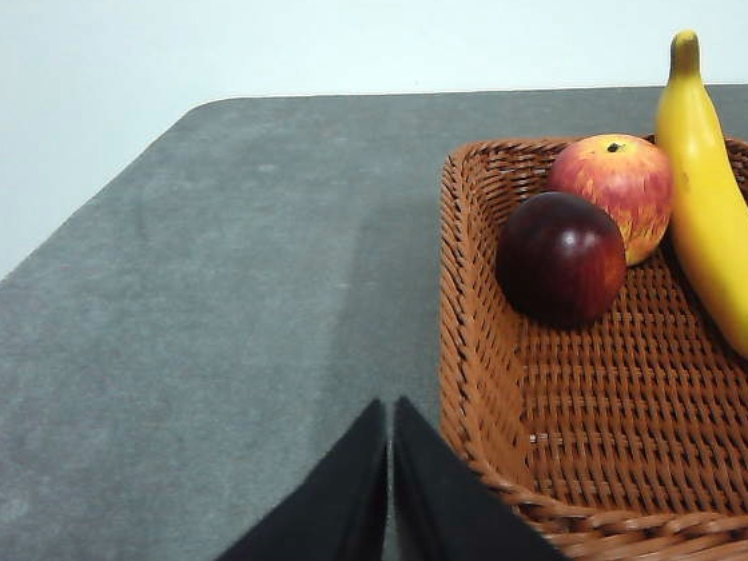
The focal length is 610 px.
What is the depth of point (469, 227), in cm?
31.0
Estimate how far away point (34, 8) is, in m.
0.671
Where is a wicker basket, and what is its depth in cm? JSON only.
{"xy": [593, 444], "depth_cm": 25.2}
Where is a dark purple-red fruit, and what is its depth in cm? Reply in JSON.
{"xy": [561, 257], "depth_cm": 28.6}
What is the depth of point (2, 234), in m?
0.818
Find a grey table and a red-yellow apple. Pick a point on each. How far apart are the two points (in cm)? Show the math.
Grey table: at (221, 298), depth: about 36.6 cm
Red-yellow apple: at (612, 187), depth: about 31.9 cm
Difference across the image: about 22.6 cm
Depth difference = 36.6 - 31.9 = 4.7 cm
Distance = sqrt(difference across the image^2 + depth difference^2) = sqrt(22.6^2 + 4.7^2) = 23.1 cm
